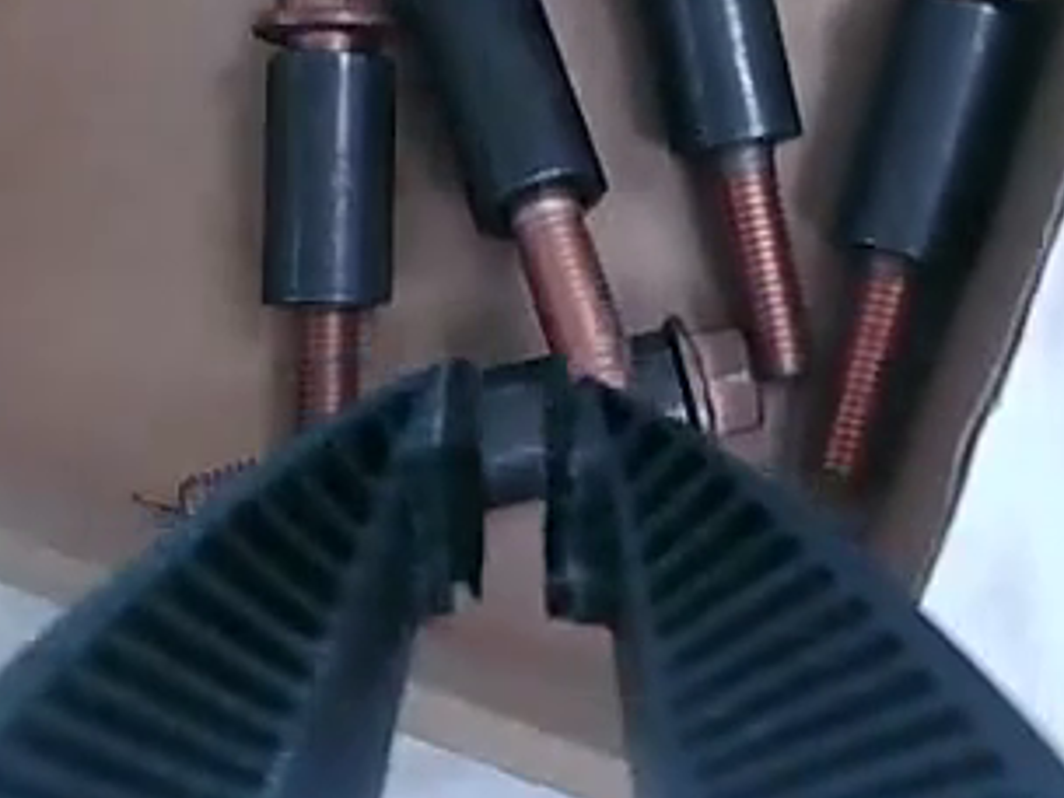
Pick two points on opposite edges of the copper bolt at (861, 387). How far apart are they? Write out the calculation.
True size ≈ 3.1 cm
Edge pixels: (839, 489), (891, 257)
Size in pixels = √((891 − 839)² + (489 − 257)²) = 238 px
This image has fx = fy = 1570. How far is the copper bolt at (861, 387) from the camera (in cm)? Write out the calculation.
Distance = focal length × true size / size in pixels = 1570 × 3.1 / 238 = 20.4 cm
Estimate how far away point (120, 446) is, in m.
0.220
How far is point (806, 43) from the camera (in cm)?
21.8
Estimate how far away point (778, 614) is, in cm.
10.1
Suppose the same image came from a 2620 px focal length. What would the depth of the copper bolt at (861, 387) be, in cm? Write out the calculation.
Distance = focal length × true size / size in pixels = 2620 × 3.1 / 238 = 34.1 cm
